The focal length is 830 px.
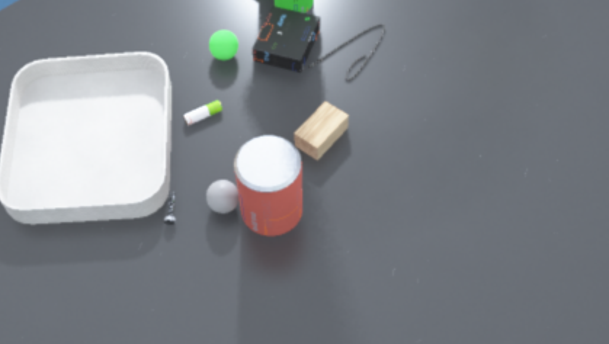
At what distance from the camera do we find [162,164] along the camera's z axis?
103.8 centimetres

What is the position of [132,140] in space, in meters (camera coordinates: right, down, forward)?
(-0.222, -0.042, 1.059)

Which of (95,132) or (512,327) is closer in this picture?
(512,327)

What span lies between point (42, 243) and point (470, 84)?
22.84 inches

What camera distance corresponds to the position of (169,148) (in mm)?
1043

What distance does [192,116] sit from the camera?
1065 millimetres

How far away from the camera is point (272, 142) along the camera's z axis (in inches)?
36.38

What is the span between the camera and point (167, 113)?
1.050 m

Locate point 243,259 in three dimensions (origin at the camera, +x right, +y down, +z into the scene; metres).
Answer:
(-0.072, 0.102, 0.969)

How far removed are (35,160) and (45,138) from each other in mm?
35

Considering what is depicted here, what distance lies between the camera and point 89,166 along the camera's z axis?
3.405 ft

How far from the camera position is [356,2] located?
118.5 centimetres

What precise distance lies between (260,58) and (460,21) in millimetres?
279

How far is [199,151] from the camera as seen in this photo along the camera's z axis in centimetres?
105.1

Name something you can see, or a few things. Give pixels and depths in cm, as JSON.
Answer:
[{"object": "can", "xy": [269, 185], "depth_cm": 89.4}, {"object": "block", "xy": [321, 129], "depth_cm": 103.4}, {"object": "box", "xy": [287, 39], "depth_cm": 111.3}]

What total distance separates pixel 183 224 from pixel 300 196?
5.95 inches
